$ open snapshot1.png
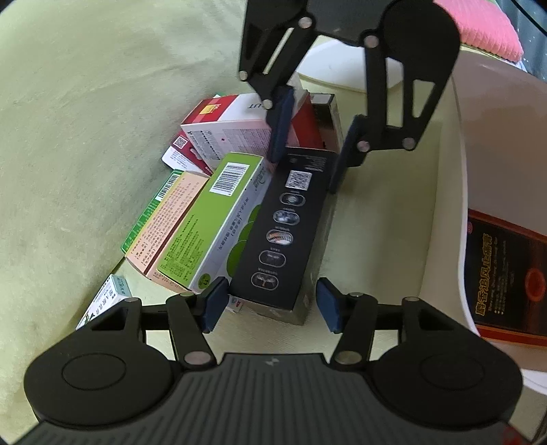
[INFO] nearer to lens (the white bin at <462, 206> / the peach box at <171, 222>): the white bin
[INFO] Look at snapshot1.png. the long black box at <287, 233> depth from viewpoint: 16 centimeters
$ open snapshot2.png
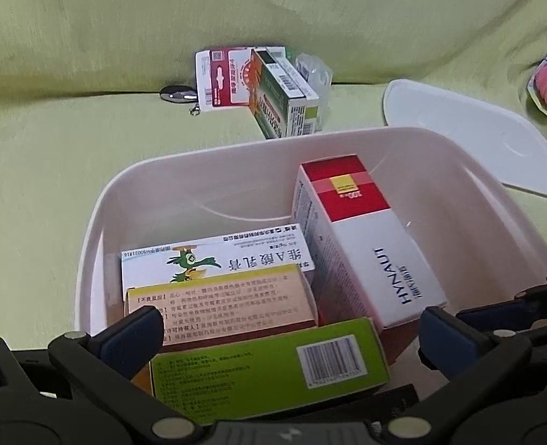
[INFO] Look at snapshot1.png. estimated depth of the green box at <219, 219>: 19 centimeters
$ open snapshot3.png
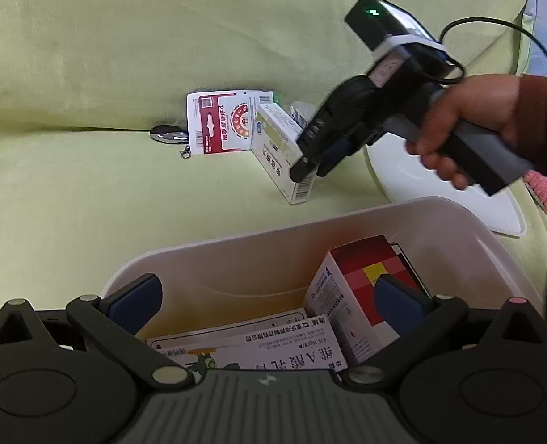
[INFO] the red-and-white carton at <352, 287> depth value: 19 centimeters
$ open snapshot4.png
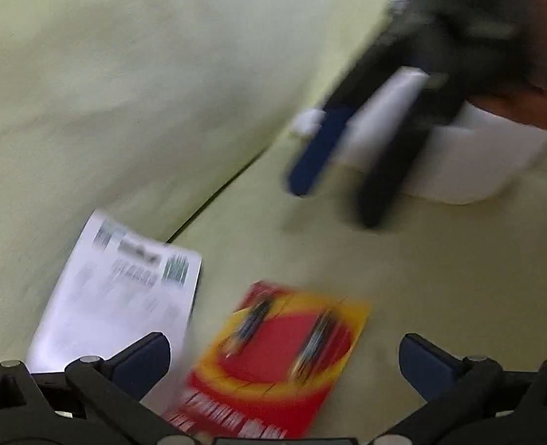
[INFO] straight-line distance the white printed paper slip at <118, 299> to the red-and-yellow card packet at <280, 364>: 11 centimeters
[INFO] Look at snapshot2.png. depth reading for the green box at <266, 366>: 19 centimeters
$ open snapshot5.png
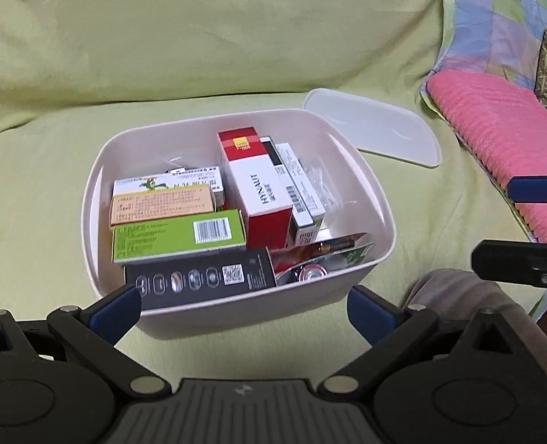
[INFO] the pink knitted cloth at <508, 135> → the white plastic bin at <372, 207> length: 47 centimeters
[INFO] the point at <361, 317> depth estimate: 13 centimeters
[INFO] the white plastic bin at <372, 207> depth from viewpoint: 33 centimeters
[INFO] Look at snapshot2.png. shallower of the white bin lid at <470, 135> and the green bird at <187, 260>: the green bird
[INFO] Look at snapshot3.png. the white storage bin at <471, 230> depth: 24 centimeters
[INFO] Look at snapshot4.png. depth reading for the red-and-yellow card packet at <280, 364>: 17 centimeters
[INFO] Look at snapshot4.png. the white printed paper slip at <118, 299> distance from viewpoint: 21 centimeters
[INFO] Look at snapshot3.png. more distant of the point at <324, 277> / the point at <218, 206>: the point at <218, 206>
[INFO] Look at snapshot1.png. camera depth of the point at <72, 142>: 19 centimeters
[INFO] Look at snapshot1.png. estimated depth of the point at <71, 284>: 24 centimeters
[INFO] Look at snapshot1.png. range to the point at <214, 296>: 12 centimeters
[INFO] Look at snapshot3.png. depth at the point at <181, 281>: 19 centimeters
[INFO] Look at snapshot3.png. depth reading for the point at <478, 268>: 24 centimeters
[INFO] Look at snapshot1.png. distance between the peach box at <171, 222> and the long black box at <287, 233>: 11 centimeters
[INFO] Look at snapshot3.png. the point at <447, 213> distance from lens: 24 centimeters
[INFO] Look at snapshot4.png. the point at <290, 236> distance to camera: 23 centimeters
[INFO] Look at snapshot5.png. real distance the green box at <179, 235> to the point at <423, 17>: 72 centimeters
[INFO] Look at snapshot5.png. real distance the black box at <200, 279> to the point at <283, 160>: 20 centimeters
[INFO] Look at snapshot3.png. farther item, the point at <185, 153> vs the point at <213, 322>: the point at <185, 153>
